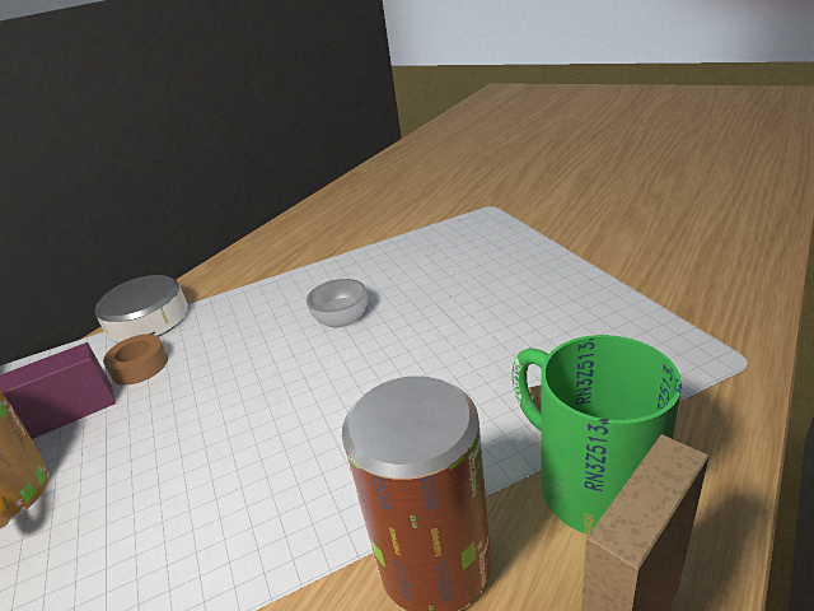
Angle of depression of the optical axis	33°
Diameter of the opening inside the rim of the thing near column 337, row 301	2.1 inches
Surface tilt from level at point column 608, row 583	90°
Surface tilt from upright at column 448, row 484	0°
